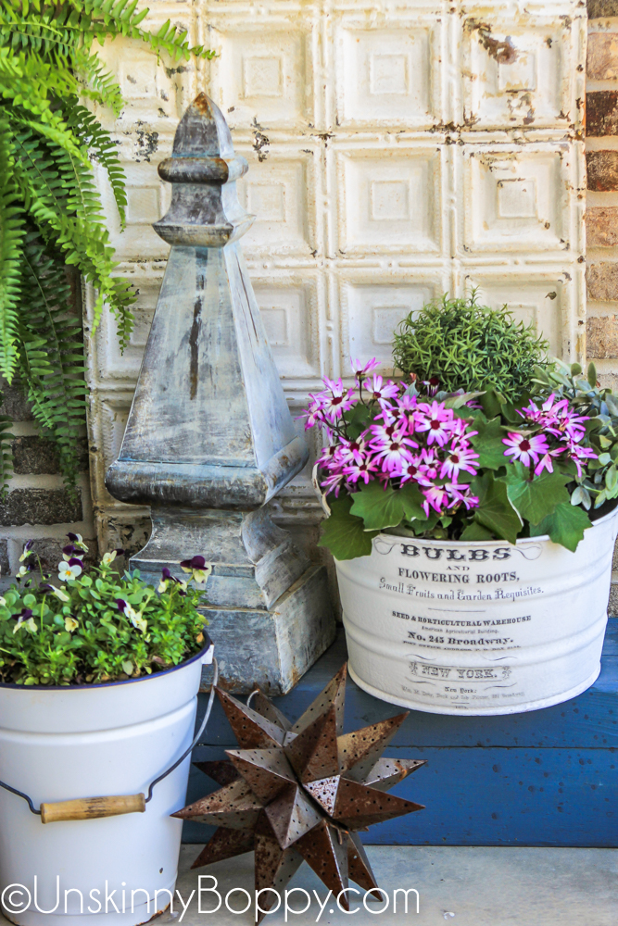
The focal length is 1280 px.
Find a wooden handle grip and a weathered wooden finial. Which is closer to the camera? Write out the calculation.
Wooden handle grip: pixel (92, 807), depth ≈ 119.2 cm
Weathered wooden finial: pixel (221, 427), depth ≈ 135.3 cm
Depths: 119.2 < 135.3
Answer: wooden handle grip
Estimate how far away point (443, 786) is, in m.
1.320
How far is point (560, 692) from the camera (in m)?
1.287
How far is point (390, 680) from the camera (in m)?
1.297
